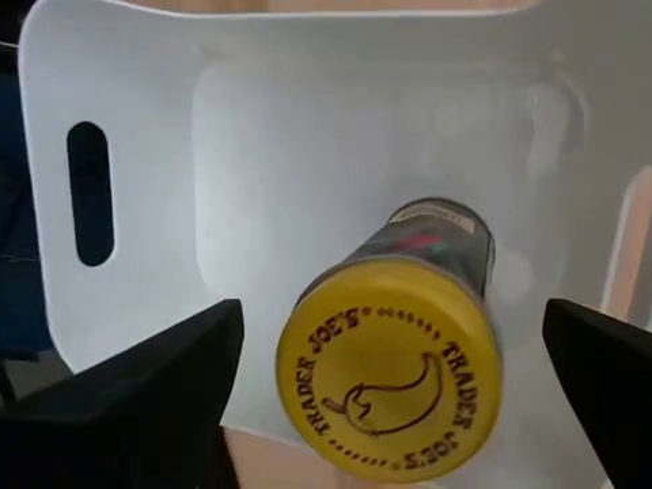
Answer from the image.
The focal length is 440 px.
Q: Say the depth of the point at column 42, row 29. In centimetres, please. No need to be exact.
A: 14 cm
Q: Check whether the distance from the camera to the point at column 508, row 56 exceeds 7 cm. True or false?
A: True
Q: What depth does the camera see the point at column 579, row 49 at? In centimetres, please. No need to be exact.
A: 16 cm
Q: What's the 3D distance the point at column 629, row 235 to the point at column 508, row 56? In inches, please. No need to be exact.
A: 3 in
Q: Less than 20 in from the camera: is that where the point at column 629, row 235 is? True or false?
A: True
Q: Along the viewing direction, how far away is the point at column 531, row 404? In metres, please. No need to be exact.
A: 0.19 m
